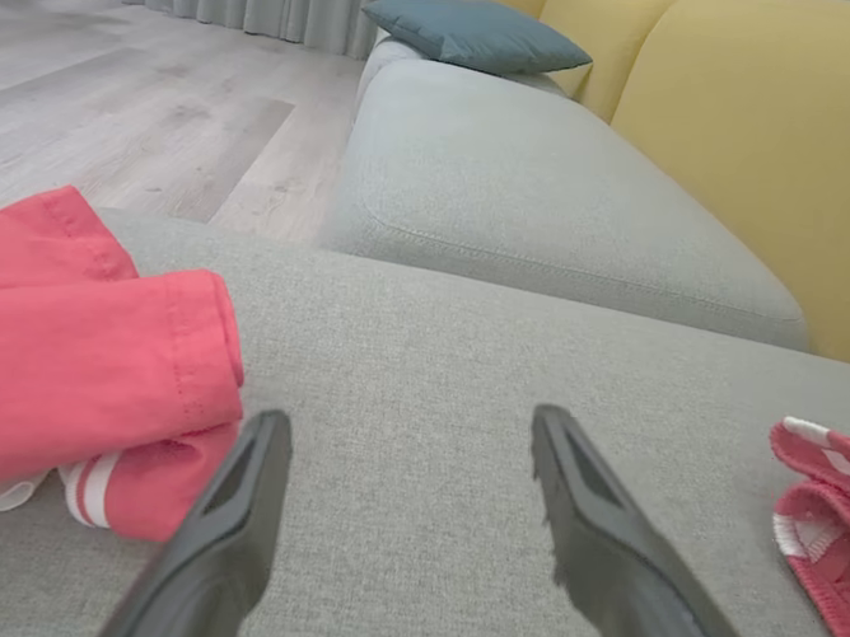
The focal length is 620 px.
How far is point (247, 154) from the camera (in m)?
1.709
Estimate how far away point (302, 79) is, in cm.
269.5
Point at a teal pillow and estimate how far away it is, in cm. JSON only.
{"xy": [466, 32], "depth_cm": 155.1}
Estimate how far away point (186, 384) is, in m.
0.195
